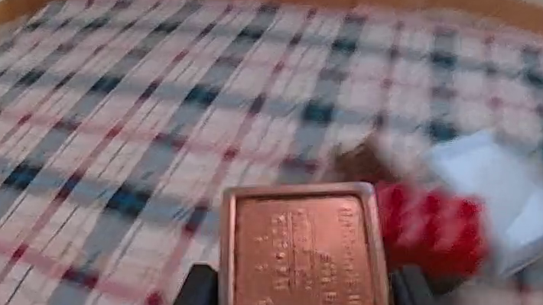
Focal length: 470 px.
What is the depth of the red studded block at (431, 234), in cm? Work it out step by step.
Real size ~ 3.9 cm
Endpoints: (431, 188), (431, 278)
Size in the image = 278 - 188 = 90 px
Distance = focal length * real size / size in the image = 470 * 3.9 / 90 = 20.4 cm
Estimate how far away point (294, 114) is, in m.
0.308
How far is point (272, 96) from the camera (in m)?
0.322
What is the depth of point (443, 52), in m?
0.385
